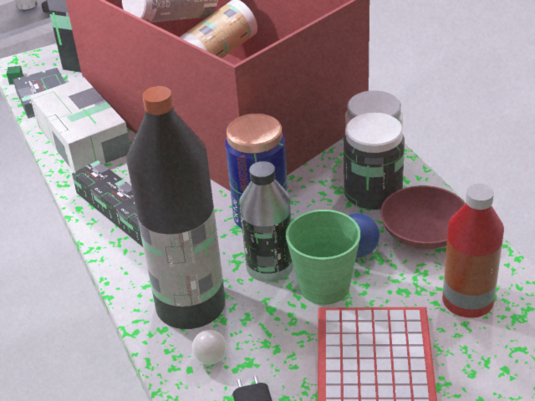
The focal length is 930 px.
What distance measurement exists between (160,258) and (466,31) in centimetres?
212.8

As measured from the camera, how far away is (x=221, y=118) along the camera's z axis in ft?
4.093

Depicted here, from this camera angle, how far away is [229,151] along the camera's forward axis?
1181mm

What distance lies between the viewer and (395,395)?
3.329ft

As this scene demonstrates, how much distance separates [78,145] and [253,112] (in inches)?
11.25

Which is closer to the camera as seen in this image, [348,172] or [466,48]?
[348,172]

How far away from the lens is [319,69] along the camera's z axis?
129.5 cm

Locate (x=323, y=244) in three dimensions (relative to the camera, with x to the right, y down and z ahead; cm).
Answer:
(7.1, 5.5, 116.9)

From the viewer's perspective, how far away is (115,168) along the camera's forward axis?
138.7 cm

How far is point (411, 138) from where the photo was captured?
2531 mm

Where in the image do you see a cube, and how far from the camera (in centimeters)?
[13,73], 157.4 centimeters

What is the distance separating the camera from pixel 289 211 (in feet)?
3.730

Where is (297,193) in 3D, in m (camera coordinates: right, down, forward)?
(0.042, -0.010, 1.316)

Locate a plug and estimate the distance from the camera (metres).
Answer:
[252,392], 1.023 metres

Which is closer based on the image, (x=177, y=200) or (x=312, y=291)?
(x=177, y=200)

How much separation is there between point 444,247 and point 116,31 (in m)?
0.558

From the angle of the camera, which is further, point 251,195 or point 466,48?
point 466,48

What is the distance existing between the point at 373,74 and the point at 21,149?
1.051 meters

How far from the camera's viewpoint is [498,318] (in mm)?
1111
